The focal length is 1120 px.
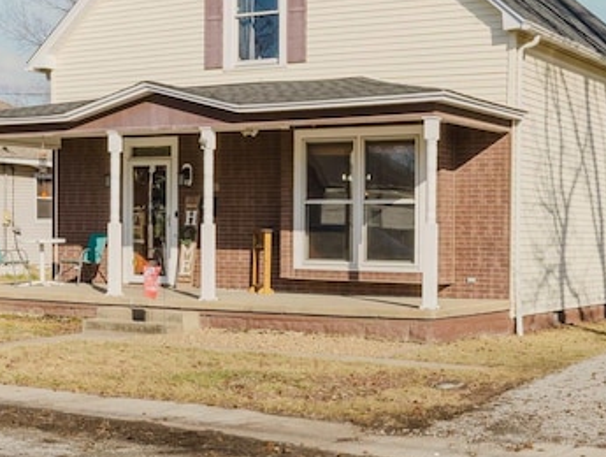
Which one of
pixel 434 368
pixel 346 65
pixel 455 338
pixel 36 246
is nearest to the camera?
pixel 434 368

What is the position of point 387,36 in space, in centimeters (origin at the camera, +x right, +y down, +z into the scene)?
(134, -307, 1768)

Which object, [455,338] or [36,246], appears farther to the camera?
[36,246]

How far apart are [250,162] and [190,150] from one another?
4.66 ft

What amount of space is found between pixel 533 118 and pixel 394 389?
684 centimetres

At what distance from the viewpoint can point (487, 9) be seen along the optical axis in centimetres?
1674

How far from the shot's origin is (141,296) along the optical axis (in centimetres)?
1825

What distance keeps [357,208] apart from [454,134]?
1888mm

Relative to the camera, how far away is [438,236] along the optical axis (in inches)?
650

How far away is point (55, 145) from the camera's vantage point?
21.2m

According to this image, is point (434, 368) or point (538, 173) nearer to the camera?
point (434, 368)

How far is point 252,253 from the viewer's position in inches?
747

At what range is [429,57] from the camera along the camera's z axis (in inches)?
681

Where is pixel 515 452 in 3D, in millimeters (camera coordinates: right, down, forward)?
(1696, 1789, 8871)

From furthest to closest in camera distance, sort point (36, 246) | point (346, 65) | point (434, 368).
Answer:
1. point (36, 246)
2. point (346, 65)
3. point (434, 368)

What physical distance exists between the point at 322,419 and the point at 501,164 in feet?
24.7

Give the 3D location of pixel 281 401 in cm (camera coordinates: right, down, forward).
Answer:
(-20, 170, 1107)

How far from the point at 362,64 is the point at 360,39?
404mm

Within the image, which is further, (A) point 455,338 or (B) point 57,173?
(B) point 57,173

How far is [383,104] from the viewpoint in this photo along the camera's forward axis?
1532 cm

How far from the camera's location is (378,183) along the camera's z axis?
17183mm

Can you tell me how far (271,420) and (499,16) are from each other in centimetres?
865

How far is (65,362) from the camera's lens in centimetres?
1350
